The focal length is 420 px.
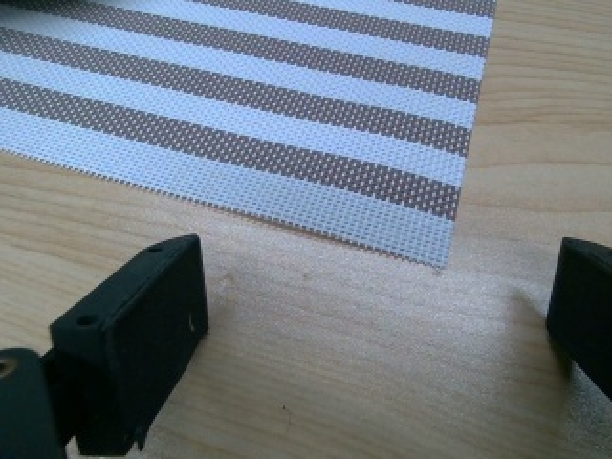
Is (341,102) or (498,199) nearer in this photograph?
(498,199)

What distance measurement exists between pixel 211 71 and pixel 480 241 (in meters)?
0.104

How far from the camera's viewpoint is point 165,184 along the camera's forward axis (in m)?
0.122

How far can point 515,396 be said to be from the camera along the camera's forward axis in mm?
89

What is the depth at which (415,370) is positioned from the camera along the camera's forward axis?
3.66 inches

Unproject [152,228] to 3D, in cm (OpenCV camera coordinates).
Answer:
(-4.1, 0.0, 11.6)

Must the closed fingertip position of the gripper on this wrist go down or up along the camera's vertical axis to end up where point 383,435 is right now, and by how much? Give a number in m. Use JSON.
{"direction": "down", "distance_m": 0.037}

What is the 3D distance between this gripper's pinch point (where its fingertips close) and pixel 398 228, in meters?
0.009

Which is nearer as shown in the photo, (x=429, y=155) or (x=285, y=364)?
(x=285, y=364)

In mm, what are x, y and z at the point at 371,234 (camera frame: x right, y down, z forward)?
(18, 1, 110)

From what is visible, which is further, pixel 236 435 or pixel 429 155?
pixel 429 155

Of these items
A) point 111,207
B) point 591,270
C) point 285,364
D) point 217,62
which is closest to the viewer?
point 591,270

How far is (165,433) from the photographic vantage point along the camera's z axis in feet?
0.299

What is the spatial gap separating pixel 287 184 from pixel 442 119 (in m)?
0.053

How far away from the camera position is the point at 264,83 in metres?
0.140

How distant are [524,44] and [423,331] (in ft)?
0.373

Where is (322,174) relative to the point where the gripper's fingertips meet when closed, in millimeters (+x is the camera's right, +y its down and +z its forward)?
(-14, -22, 9)

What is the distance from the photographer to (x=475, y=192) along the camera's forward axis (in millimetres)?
114

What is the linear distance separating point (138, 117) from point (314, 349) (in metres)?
0.092

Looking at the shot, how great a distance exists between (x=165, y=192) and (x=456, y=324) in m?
0.086

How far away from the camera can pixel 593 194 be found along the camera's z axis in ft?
0.366

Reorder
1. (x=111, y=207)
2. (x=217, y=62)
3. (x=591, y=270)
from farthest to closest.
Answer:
(x=217, y=62) → (x=111, y=207) → (x=591, y=270)

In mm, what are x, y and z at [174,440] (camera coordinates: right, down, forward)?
(-28, 45, 90)

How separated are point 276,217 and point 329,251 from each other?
0.018 metres

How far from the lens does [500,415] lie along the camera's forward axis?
0.087 m

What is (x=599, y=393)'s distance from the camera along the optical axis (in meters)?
0.087

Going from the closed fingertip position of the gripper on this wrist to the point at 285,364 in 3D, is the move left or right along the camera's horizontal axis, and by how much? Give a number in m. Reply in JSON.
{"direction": "left", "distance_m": 0.023}
